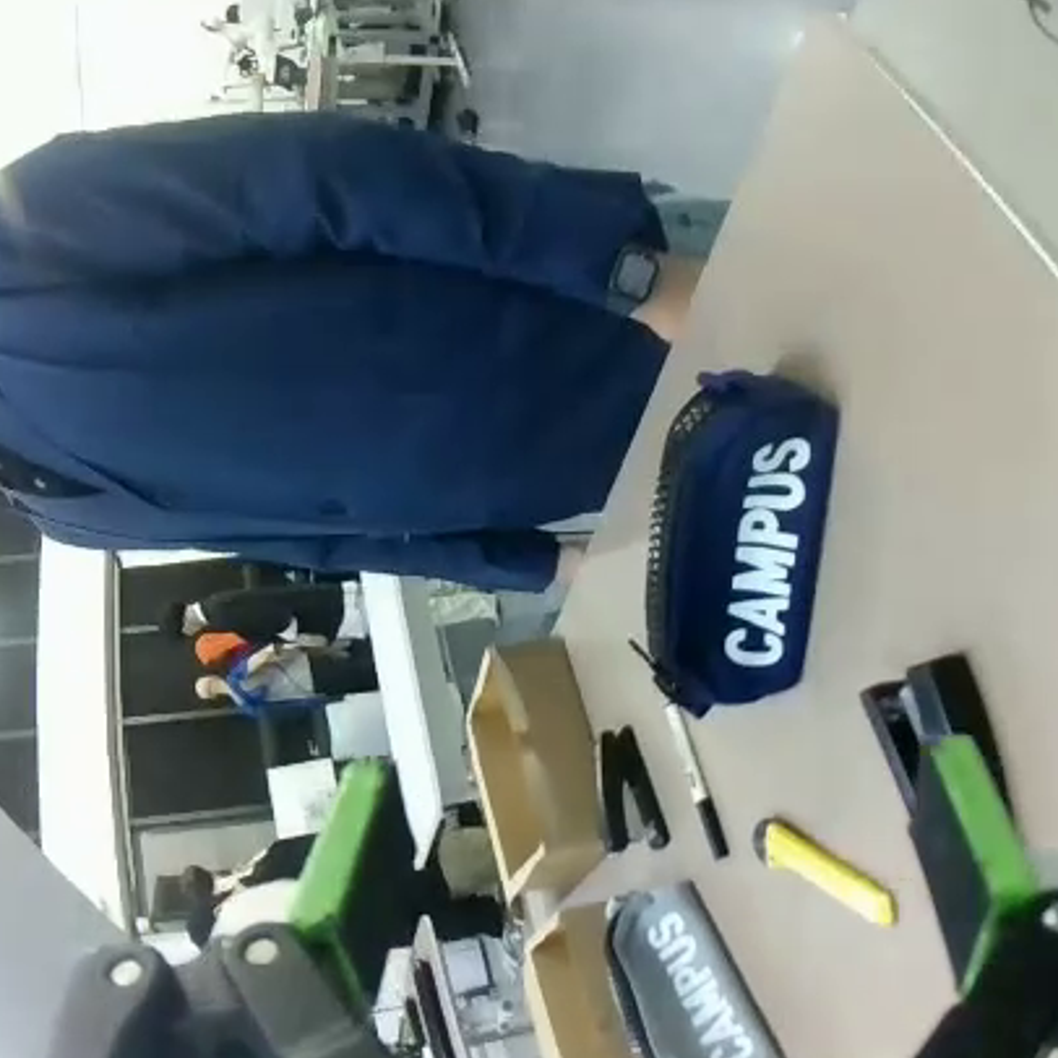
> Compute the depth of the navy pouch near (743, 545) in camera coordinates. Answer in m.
About 0.555m.
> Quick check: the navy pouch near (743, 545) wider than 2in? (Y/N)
Y.
